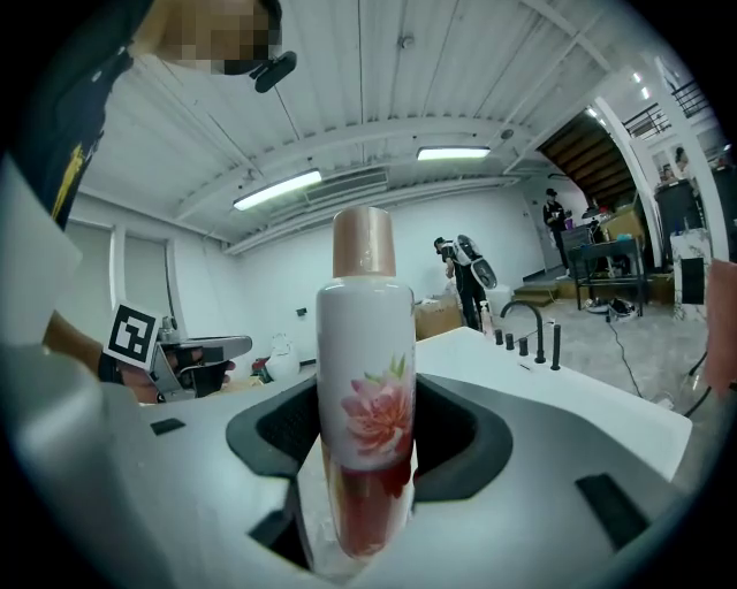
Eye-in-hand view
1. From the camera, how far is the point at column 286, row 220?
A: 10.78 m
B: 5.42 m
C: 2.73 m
C
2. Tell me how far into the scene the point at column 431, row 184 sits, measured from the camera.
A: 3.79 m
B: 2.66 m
B
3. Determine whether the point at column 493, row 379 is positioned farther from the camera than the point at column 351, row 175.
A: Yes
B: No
B
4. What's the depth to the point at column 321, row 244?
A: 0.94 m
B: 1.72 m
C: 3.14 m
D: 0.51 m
C
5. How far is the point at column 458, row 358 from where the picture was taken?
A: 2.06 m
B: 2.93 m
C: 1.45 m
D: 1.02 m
D
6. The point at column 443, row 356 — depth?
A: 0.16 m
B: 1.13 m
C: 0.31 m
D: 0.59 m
B
